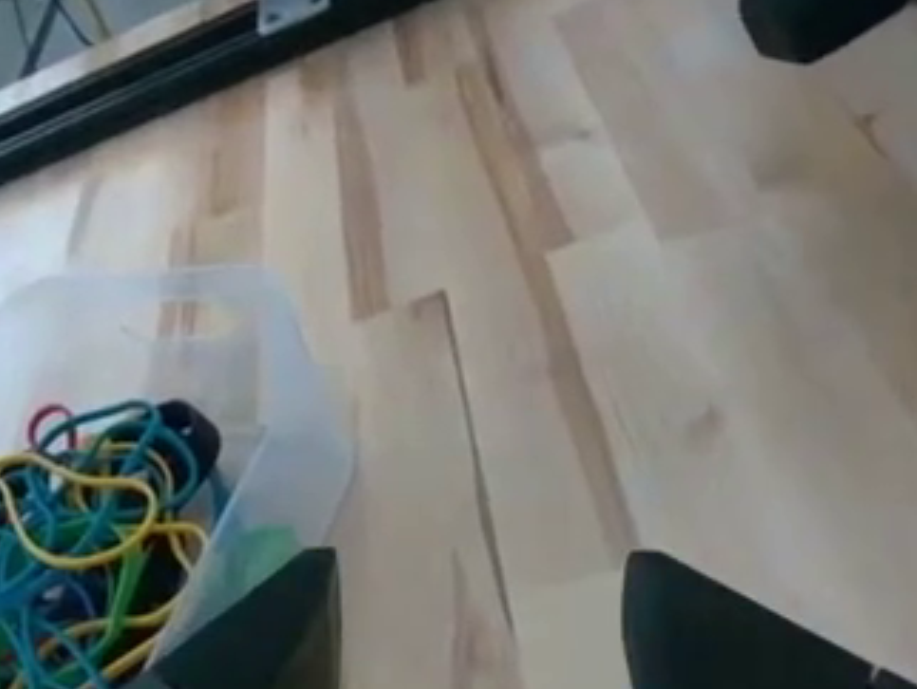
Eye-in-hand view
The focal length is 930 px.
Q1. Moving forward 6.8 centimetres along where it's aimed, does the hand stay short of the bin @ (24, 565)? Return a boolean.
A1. true

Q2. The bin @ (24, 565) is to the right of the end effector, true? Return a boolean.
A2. false

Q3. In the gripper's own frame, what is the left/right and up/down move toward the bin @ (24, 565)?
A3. 13.1 centimetres left, 8.5 centimetres down

